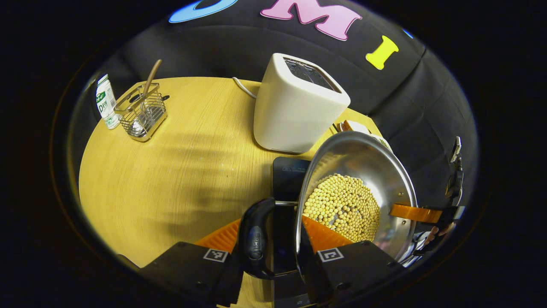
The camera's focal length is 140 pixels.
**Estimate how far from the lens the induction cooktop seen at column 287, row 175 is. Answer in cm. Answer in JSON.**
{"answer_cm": 19.9}

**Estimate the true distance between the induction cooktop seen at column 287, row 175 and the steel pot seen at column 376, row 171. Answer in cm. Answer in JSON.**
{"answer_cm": 20.3}

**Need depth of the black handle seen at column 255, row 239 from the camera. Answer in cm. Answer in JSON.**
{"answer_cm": 8.8}

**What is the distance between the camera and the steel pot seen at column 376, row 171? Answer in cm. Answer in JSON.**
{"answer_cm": 23.2}

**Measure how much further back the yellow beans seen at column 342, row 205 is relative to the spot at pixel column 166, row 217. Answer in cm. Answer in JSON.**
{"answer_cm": 5.7}

